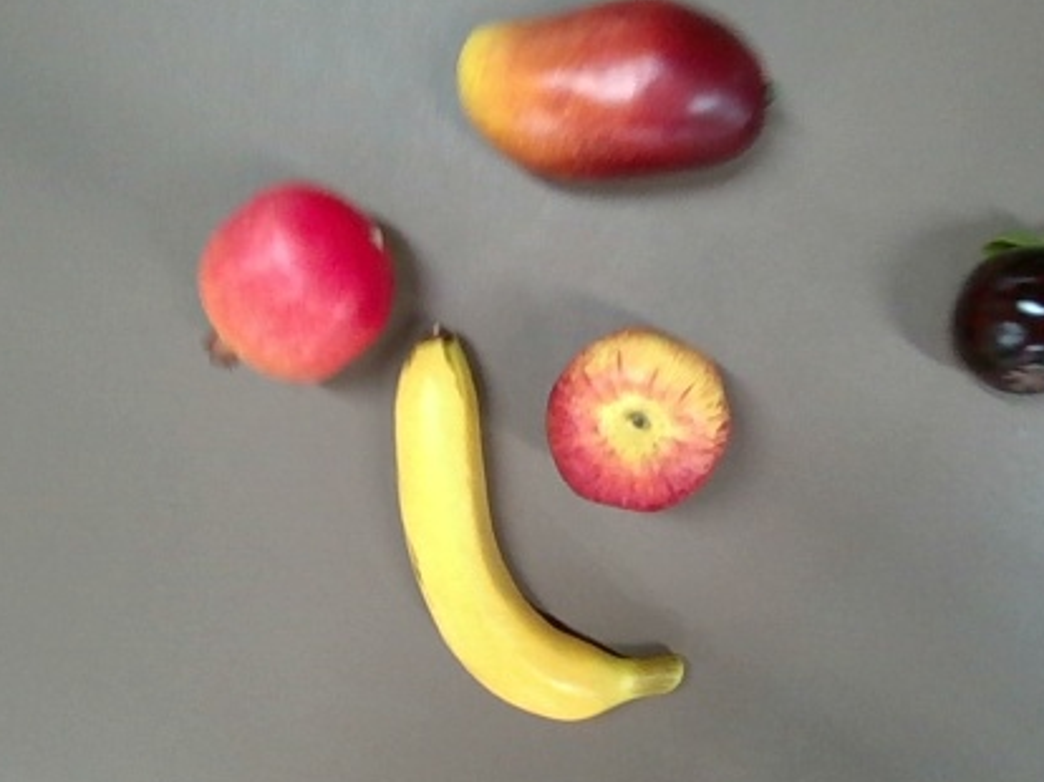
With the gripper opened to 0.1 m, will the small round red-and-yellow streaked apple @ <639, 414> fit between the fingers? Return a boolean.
True
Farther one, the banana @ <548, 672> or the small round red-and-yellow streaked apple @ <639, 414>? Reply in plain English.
Given the banana @ <548, 672> and the small round red-and-yellow streaked apple @ <639, 414>, the farther one from the lens is the banana.
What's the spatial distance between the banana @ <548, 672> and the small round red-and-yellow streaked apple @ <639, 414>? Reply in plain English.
The real-world distance between the banana @ <548, 672> and the small round red-and-yellow streaked apple @ <639, 414> is approximately 5.1 in.
